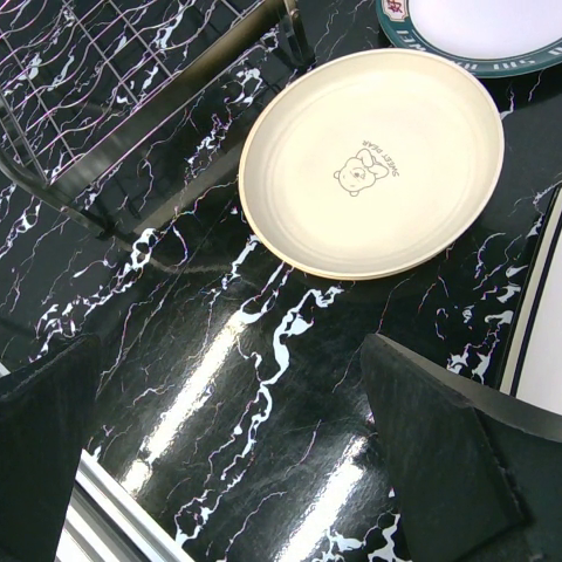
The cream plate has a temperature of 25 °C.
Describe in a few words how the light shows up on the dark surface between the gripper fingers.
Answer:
Bright, glossy streaks of glare
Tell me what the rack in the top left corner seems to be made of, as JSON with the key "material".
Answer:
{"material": "metal"}
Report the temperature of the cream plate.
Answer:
The cream plate is at 25 °C.
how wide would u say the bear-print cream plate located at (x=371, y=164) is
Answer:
0.198m.
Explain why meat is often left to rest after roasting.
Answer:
Resting lets the juices settle back through the meat, so fewer run out when it is cut.
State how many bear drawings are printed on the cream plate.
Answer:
There is one bear drawing on the plate.
